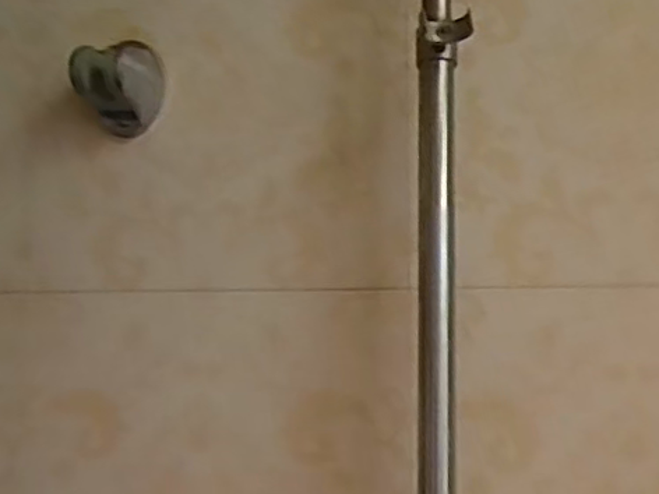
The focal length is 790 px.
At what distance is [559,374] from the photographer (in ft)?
1.798

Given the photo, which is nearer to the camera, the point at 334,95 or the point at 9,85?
the point at 334,95

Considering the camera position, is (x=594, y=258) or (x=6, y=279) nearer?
(x=594, y=258)

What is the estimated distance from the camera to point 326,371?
0.583m

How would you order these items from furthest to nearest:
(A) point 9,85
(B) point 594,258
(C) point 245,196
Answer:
(A) point 9,85 → (C) point 245,196 → (B) point 594,258

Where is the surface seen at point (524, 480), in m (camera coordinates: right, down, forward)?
(0.133, 0.160, 0.541)

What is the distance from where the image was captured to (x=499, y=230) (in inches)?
22.18

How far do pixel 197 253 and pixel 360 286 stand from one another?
0.422 feet

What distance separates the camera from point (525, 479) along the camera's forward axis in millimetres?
542

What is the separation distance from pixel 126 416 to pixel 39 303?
0.376 ft

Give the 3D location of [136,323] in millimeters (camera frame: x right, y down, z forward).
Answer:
(-148, 58, 611)

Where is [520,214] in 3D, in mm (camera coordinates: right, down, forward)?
(135, -23, 563)

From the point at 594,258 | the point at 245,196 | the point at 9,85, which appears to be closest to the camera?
the point at 594,258

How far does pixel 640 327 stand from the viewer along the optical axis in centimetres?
54.1

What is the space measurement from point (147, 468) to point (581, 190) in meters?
0.380

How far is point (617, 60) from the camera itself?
22.41 inches

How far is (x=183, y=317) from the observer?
603mm

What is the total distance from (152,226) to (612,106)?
0.355 meters

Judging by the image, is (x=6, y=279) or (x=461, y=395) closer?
(x=461, y=395)

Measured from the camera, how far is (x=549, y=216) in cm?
56.0

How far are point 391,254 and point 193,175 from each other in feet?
0.556

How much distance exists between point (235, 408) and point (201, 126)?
22.2 centimetres

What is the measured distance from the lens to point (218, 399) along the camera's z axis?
1.959ft
